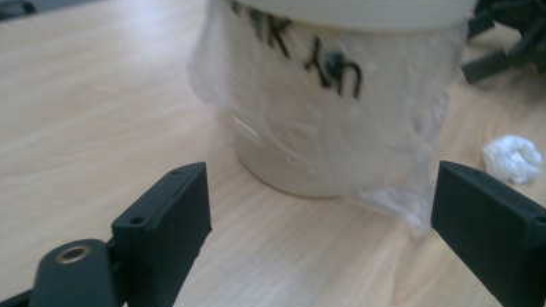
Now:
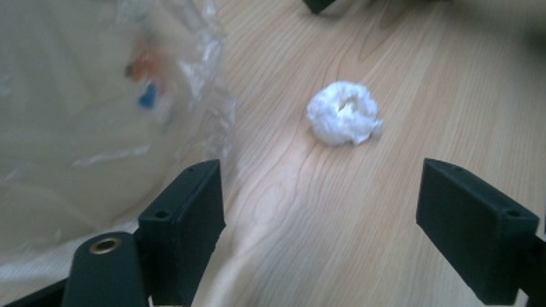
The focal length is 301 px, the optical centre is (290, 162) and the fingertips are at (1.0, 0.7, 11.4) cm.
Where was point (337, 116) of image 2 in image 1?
[511, 158]
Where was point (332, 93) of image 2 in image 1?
[507, 142]
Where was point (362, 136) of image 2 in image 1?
[522, 177]
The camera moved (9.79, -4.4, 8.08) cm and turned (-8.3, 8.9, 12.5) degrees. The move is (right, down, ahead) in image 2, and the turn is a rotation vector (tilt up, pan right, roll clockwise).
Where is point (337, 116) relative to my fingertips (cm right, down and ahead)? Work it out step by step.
Same point in image 1: (511, 158)
Lens distortion: small
Without the rotation = (511, 158) rotated by (8.3, -8.9, -12.5) degrees = (440, 77)
Parallax in x = 440 - 337 = 103 px
Pixels from centre = 440 - 290 = 150 px
Depth = (focal length * move right - pixels from centre * move ahead) / parallax = (301 * 9.79 - 150 * 8.08) / 103 = (2946.79 - 1212) / 103 = 1734.79 / 103 = 16.8 cm
Right of the camera = (x - centre x) * depth / focal length = (337 - 290) * 16.8 / 301 = 2.6 cm
Down from the camera = (y - centre y) * depth / focal length = (116 - 162) * 16.8 / 301 = -2.6 cm
Offset = (right, down, depth) - fingertips = (2.6, -2.6, 16.8) - (1.0, 0.7, 11.4) = (1.6, -3.3, 5.4) cm
Between the fingers? no
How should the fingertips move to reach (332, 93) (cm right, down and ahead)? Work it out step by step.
Same point in image 1: (507, 142)
Lens distortion: small
Without the rotation = (507, 142) rotated by (8.3, -8.9, -12.5) degrees = (435, 62)
Parallax in x = 435 - 332 = 103 px
Pixels from centre = 435 - 290 = 145 px
Depth = (focal length * move right - pixels from centre * move ahead) / parallax = (301 * 9.79 - 145 * 8.08) / 103 = (2946.79 - 1171.6) / 103 = 1775.19 / 103 = 17.2 cm
Right of the camera = (x - centre x) * depth / focal length = (332 - 290) * 17.2 / 301 = 2.4 cm
Down from the camera = (y - centre y) * depth / focal length = (93 - 162) * 17.2 / 301 = -3.9 cm
Offset = (right, down, depth) - fingertips = (2.4, -3.9, 17.2) - (1.0, 0.7, 11.4) = (1.4, -4.6, 5.8) cm
Between the fingers? no
